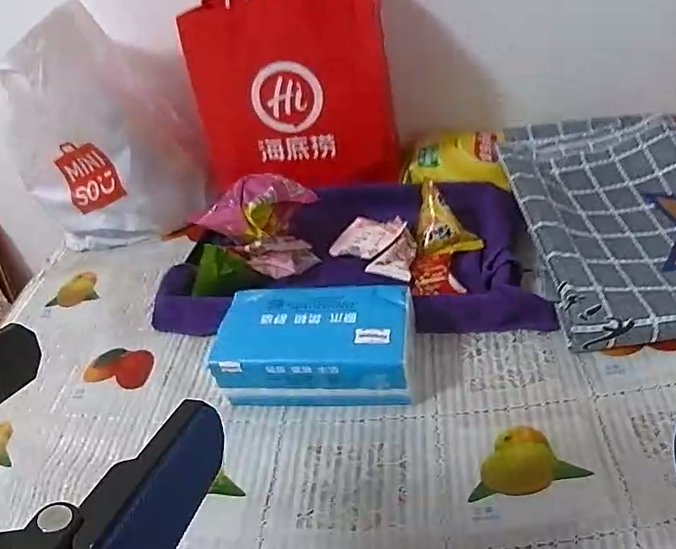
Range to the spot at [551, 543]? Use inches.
11.3 in

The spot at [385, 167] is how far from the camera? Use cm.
61.2 cm

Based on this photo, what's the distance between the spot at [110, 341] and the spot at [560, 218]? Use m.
0.482 m

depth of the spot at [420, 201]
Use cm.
61.1 cm

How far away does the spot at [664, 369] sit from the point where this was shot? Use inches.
14.6 in

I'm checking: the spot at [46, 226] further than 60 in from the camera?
Nope

